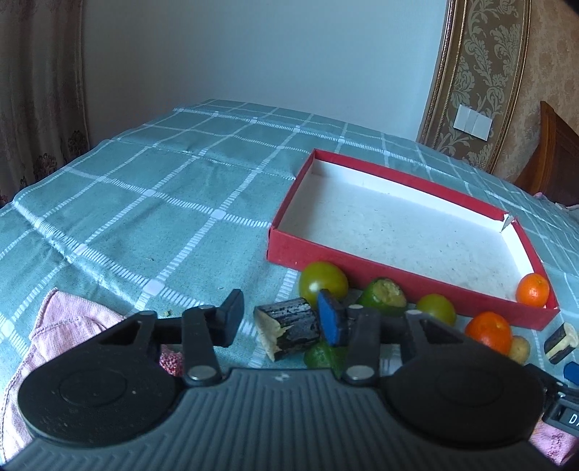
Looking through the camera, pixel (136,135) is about 15.6in away.
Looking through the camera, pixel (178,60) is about 27.7in away.
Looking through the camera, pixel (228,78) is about 29.4in away.
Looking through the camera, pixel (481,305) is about 6.6in away.
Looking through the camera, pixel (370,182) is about 13.0in away.
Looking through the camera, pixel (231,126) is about 18.4in away.
